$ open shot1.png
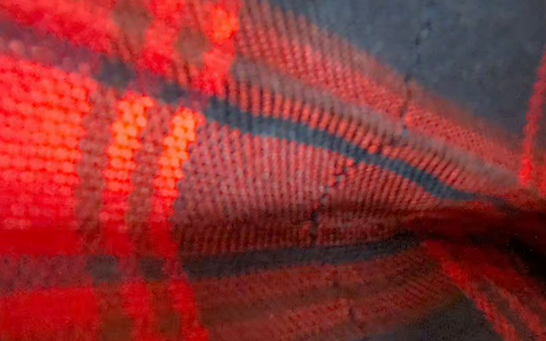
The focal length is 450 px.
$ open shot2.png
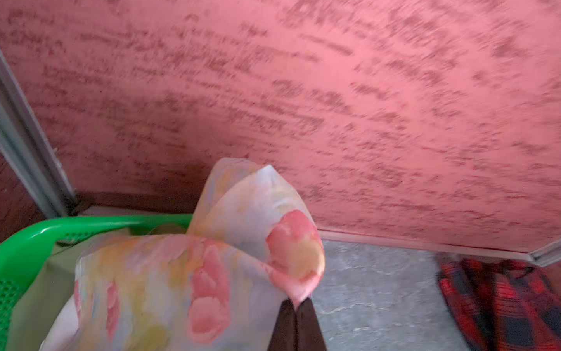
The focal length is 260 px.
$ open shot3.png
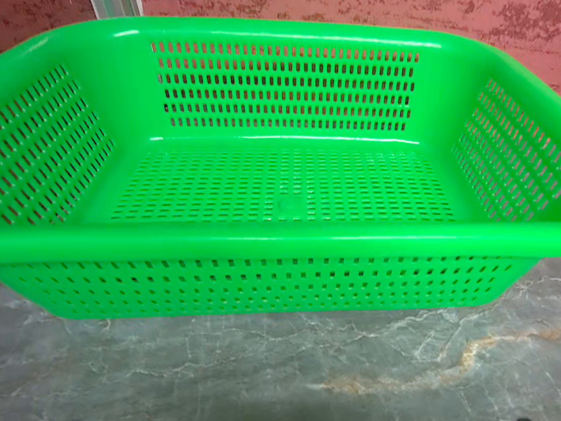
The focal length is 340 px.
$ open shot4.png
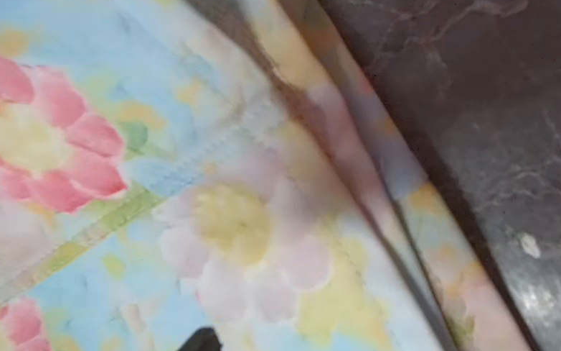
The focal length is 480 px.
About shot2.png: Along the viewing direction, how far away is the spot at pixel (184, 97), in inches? 14 in.
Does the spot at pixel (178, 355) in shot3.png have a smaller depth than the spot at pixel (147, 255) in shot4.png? No.
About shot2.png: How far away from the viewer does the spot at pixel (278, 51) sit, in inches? 12 in.
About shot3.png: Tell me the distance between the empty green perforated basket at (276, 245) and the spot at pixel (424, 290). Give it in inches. 4 in.
